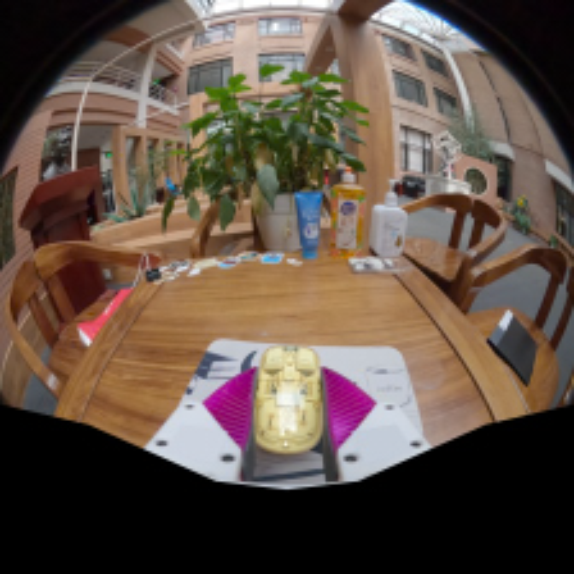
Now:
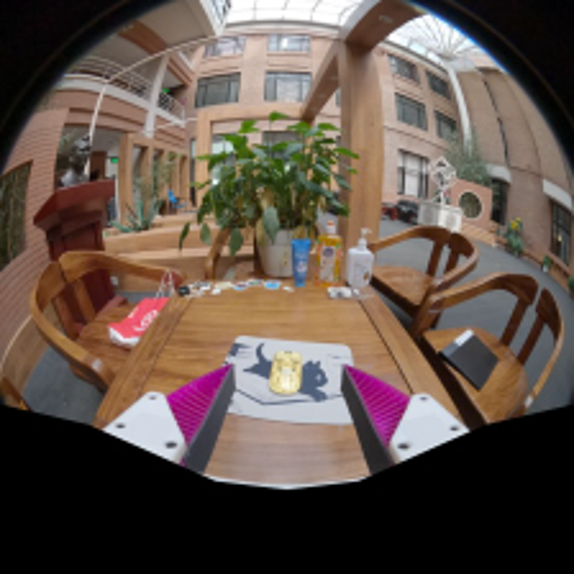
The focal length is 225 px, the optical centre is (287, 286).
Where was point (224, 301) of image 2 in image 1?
[204, 284]
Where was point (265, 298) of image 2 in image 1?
[261, 277]
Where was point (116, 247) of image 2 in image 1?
[109, 238]
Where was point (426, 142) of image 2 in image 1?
[428, 118]
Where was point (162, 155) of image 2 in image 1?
[157, 143]
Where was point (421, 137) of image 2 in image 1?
[422, 113]
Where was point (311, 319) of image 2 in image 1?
[332, 304]
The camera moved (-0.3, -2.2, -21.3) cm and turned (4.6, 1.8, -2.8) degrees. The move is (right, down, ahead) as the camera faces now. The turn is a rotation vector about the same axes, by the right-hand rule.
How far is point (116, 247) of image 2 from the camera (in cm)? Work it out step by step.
Match in image 1: (109, 238)
Lens distortion: too large to triangulate
Depth ≈ 200.8 cm
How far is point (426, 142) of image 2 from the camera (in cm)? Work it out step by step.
Match in image 1: (428, 118)
Lens distortion: too large to triangulate
Depth ≈ 547.1 cm
